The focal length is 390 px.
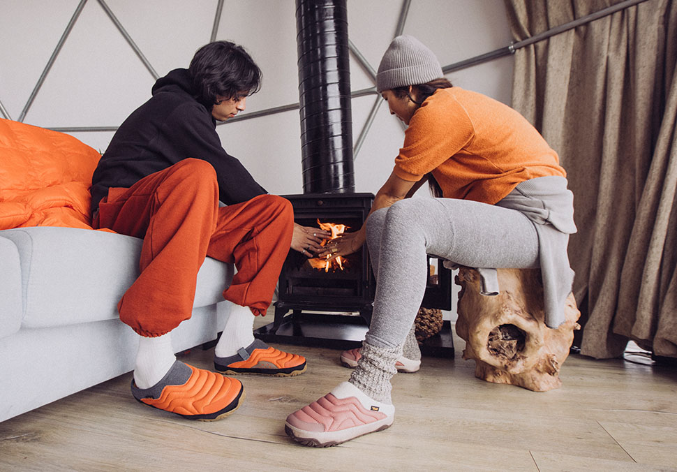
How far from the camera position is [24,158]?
1527 millimetres

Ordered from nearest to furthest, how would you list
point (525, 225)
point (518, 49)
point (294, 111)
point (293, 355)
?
point (525, 225) < point (293, 355) < point (518, 49) < point (294, 111)

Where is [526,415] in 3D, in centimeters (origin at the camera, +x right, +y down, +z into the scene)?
(54, 52, 113)

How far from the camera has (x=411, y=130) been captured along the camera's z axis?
4.00 feet

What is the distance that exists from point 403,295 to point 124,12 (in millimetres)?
3907

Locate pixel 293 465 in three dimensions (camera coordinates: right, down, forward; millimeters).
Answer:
(-98, 498, 850)

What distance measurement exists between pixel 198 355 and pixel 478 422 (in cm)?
123

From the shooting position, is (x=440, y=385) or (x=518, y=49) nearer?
(x=440, y=385)

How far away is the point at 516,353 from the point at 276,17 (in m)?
3.01

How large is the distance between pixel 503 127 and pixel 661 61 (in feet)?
3.56

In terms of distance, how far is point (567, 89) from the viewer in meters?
2.06

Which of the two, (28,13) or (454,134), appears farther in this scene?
(28,13)

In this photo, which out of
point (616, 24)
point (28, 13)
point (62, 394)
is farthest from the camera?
point (28, 13)

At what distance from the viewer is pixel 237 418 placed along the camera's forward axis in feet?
3.56

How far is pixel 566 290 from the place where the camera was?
1.29 meters

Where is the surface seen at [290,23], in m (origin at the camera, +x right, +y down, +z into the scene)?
(-0.38, -1.69, 3.11)

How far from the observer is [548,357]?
1.34m

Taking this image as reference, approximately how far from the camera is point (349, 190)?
2410 millimetres

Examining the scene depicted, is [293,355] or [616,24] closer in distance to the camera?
[293,355]

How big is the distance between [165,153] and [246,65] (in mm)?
484

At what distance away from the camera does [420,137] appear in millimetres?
1199

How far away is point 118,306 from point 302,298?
1.02 m

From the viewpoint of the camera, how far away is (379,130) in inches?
112
